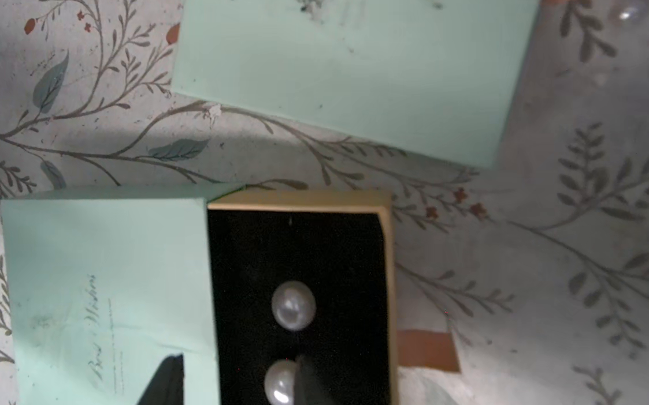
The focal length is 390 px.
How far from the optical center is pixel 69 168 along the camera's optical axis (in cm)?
16.4

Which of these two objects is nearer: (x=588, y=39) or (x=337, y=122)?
(x=337, y=122)

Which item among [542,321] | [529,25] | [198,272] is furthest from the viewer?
[542,321]

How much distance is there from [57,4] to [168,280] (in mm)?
135

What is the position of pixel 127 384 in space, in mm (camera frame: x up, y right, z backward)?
(-60, -69, -131)

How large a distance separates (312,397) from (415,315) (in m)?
0.063

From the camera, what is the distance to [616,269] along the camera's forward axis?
0.134 m

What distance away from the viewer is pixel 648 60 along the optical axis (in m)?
0.124

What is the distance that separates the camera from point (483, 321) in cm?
14.3

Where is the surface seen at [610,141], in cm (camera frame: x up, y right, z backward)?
(1.7, 7.8, -12.9)

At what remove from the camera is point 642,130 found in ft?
0.418

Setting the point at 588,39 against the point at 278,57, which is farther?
the point at 588,39

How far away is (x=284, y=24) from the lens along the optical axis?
103 mm

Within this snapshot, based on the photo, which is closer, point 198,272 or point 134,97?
point 198,272

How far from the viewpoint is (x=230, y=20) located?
0.347 feet

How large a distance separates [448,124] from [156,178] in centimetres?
11.6

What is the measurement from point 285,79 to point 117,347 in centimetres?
10.4

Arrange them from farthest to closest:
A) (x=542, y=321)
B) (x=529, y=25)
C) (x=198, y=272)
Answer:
1. (x=542, y=321)
2. (x=198, y=272)
3. (x=529, y=25)

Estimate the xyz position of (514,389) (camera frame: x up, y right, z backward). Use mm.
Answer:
(-54, 57, -145)

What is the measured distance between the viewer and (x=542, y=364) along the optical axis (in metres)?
0.142

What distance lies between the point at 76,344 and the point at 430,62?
5.76 inches

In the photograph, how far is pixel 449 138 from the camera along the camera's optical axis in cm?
10.1
